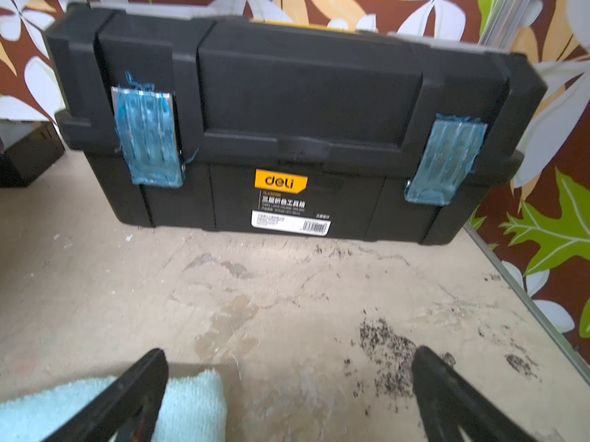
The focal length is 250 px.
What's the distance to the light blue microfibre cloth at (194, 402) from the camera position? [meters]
Approx. 0.144 m
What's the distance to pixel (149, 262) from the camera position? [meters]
Approx. 0.241 m
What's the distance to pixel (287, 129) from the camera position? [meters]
Approx. 0.209 m
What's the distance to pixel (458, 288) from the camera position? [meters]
Approx. 0.265 m
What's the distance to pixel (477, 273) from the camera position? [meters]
Approx. 0.284 m
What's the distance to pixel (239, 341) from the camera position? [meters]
Approx. 0.197 m
